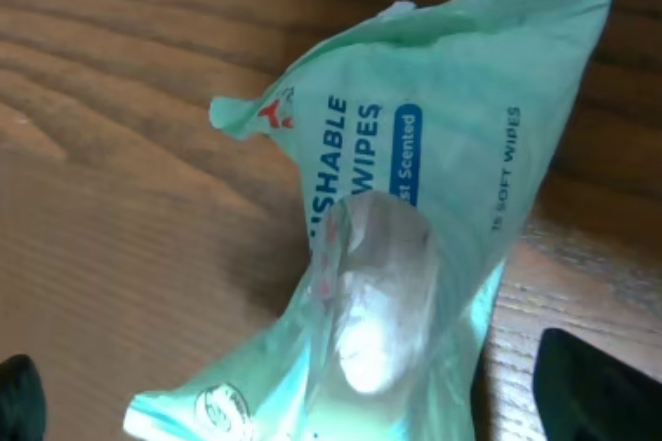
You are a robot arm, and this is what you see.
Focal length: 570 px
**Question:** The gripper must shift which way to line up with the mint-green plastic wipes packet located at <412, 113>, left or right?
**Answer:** Right.

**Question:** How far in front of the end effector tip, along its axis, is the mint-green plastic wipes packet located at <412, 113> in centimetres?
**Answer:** About 2.3 cm.

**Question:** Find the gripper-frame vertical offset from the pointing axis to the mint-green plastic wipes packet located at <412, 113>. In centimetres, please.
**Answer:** Up by 4.2 cm.

